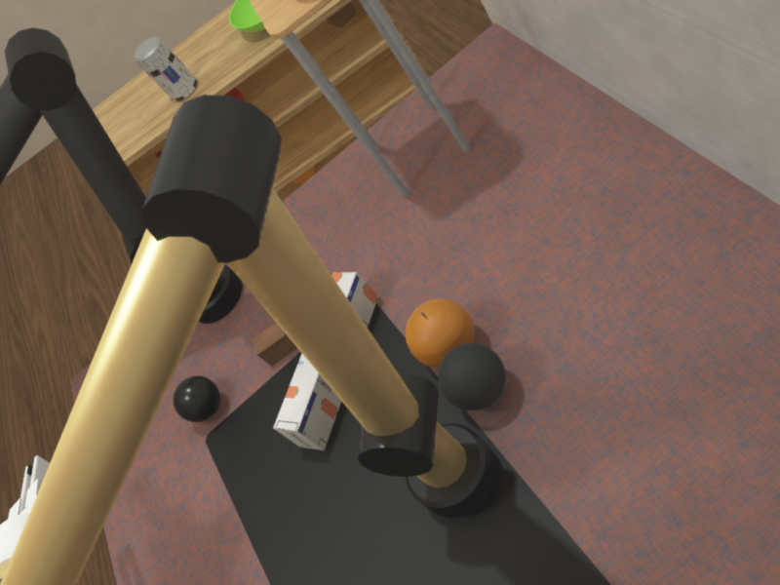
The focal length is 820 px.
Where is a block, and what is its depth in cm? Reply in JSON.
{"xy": [273, 344], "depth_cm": 97.9}
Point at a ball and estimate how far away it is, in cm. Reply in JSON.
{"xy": [471, 376], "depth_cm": 77.5}
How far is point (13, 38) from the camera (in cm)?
84.9
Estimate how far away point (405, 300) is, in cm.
95.3
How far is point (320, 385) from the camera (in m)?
0.89
